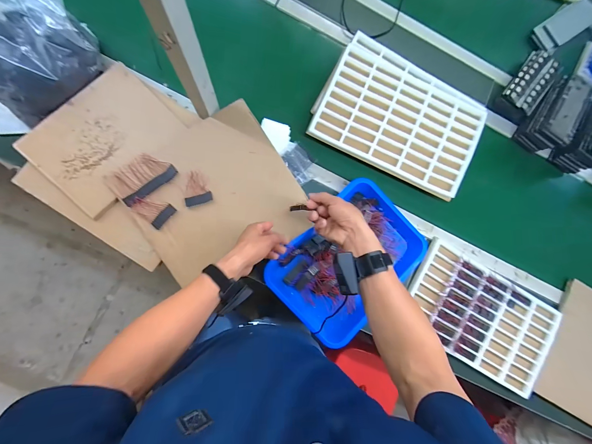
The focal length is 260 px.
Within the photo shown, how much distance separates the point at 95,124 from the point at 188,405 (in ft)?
2.054

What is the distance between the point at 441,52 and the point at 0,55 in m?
1.069

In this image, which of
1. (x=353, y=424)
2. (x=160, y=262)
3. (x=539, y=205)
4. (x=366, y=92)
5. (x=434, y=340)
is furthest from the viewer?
(x=539, y=205)

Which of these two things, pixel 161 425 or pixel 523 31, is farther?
pixel 523 31

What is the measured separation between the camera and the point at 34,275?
1.218m

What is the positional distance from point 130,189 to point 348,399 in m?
0.565

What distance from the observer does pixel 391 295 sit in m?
0.402

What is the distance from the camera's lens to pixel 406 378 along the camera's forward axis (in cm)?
36.3

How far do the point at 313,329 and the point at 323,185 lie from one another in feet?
1.185

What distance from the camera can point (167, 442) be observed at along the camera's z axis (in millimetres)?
178

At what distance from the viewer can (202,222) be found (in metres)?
0.598

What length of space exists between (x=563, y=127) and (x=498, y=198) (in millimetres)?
387

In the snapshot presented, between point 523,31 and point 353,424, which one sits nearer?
point 353,424

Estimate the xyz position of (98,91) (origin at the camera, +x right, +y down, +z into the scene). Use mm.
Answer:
(-444, -293, 579)

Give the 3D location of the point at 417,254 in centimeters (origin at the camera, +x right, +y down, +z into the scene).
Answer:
(31.3, 8.3, 66.5)

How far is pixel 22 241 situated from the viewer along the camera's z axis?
1.247m

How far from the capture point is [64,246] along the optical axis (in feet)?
4.188

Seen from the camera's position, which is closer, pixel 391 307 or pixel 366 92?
pixel 391 307

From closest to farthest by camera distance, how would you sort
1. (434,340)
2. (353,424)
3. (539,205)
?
(353,424)
(434,340)
(539,205)

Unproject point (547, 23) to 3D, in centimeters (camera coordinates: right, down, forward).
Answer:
(75.1, -59.1, 76.9)

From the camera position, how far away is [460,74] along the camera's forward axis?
78.1 centimetres

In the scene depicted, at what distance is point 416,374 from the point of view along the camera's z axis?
1.163 ft

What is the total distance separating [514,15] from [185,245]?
3.717 ft
